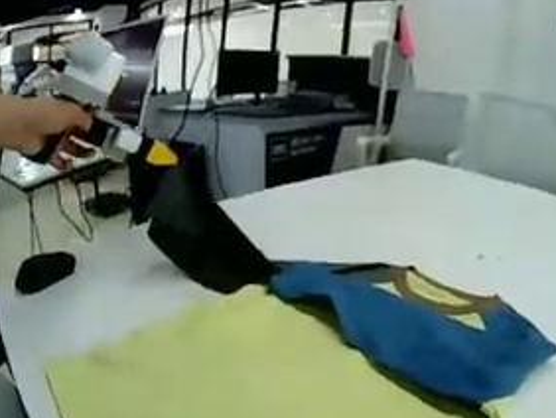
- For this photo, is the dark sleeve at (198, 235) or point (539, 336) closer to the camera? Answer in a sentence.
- Weighing the dark sleeve at (198, 235) against point (539, 336) for camera distance, the nearer is point (539, 336).
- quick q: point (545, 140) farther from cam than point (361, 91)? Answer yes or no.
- No.
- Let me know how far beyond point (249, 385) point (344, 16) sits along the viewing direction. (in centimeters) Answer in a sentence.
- The front-to-back separation from point (249, 385) back to point (344, 16) is 354.8 centimetres.
